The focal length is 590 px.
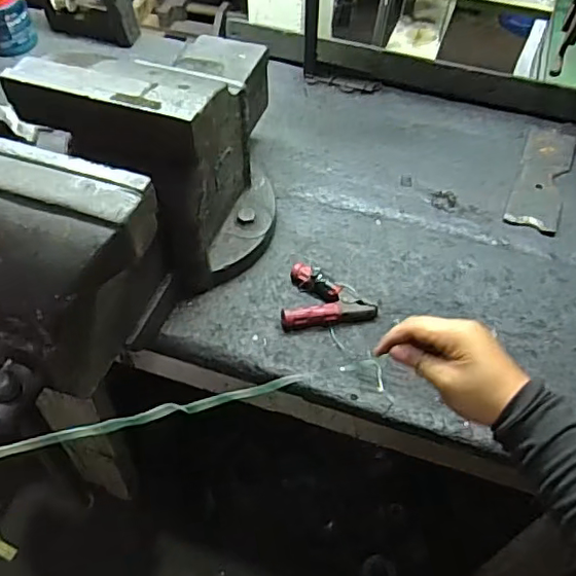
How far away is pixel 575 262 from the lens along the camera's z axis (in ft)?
2.553

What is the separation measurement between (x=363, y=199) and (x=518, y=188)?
223 mm

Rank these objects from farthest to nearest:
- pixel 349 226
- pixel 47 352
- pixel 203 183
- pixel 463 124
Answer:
pixel 463 124 > pixel 349 226 > pixel 203 183 > pixel 47 352

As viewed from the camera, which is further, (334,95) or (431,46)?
(431,46)

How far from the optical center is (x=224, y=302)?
28.49 inches

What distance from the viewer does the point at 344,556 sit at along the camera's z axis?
1161 millimetres

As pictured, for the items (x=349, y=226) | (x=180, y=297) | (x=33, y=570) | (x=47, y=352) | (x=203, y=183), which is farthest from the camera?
(x=33, y=570)

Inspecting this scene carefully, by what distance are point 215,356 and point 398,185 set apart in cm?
38.2

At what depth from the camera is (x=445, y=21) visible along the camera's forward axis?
1.241 m

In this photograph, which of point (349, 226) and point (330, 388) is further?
point (349, 226)

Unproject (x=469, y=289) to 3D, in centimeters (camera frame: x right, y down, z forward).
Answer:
(23.0, 0.2, 75.1)

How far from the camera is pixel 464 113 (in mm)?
974

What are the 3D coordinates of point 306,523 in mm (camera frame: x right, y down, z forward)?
(37, 483, 1200)

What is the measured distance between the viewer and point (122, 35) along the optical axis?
1.016 m

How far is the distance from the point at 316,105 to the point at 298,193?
0.214 m

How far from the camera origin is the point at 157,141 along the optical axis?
546 millimetres

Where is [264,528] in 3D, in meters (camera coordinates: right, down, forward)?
(-0.050, 0.517, 1.253)

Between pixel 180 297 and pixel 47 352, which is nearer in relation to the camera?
pixel 47 352

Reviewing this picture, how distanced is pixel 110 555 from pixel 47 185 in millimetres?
1091

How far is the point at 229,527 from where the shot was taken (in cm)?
127.8

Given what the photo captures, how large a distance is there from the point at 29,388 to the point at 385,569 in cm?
80.3

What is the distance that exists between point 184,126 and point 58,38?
2.348ft

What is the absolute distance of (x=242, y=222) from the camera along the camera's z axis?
753 mm
